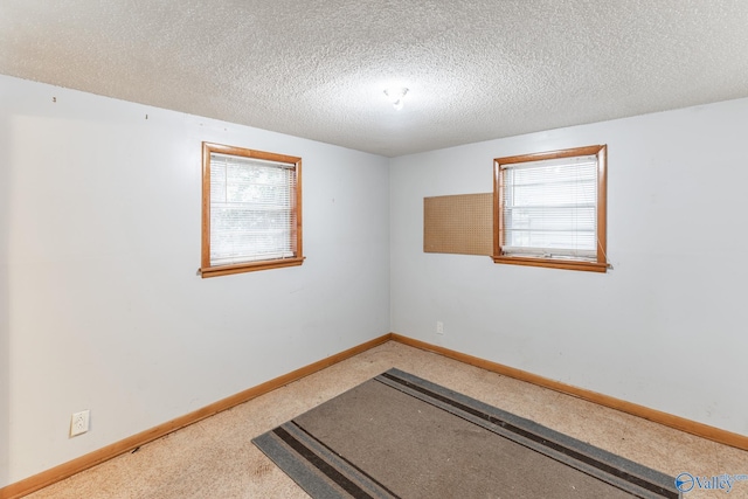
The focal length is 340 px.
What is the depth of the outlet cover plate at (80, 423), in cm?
203.5
